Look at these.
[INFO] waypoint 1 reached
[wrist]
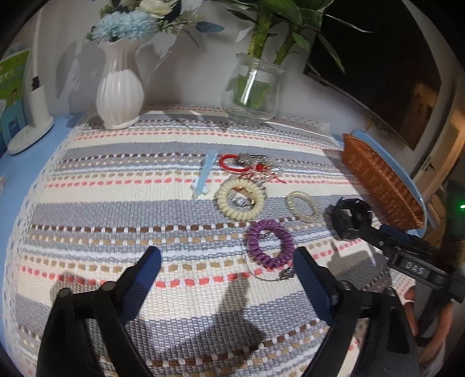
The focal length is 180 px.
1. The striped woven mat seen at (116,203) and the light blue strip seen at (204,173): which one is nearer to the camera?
striped woven mat
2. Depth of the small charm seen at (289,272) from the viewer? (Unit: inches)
6.4
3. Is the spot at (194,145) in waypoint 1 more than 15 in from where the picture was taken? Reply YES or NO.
NO
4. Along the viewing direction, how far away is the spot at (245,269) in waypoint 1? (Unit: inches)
6.2
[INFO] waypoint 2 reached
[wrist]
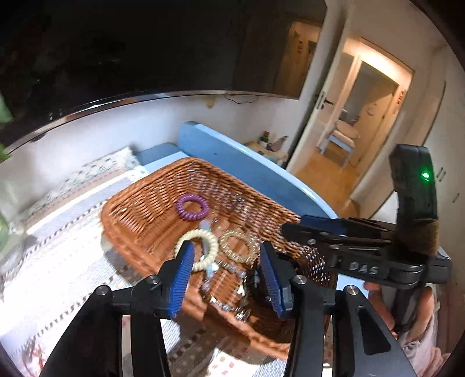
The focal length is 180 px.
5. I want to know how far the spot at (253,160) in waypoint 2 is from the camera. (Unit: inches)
12.4
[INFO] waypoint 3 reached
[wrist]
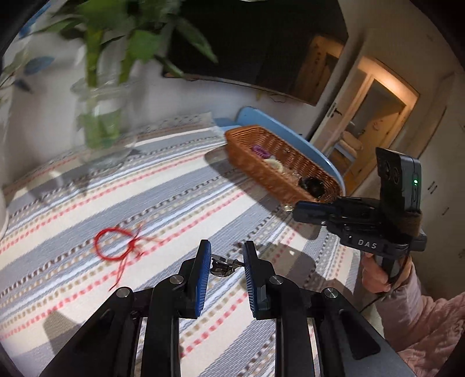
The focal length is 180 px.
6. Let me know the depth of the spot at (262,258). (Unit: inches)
10.3
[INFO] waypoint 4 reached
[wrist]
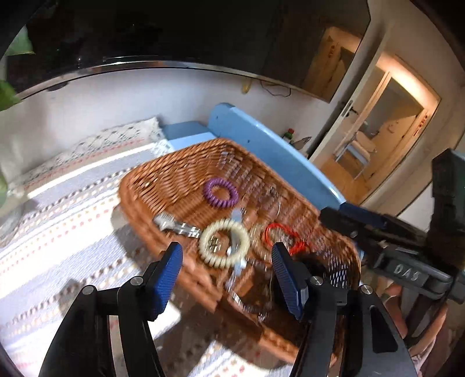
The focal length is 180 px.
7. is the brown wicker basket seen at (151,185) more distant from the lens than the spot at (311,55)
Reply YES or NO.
NO
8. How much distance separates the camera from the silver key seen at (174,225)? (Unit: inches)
7.5
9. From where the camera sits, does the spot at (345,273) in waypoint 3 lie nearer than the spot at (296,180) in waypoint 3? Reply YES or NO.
YES
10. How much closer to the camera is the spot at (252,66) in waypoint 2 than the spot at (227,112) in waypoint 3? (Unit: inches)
9.8
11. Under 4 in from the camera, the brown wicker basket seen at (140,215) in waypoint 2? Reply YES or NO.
NO
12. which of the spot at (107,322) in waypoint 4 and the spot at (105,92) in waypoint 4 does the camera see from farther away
spot at (105,92) in waypoint 4
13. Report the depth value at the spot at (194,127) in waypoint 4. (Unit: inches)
15.1
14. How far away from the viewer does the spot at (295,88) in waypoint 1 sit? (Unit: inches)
16.4
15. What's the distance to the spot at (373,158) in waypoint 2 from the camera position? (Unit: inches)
63.0
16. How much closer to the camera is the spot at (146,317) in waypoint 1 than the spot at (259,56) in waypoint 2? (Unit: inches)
8.1
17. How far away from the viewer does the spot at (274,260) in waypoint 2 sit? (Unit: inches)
3.7
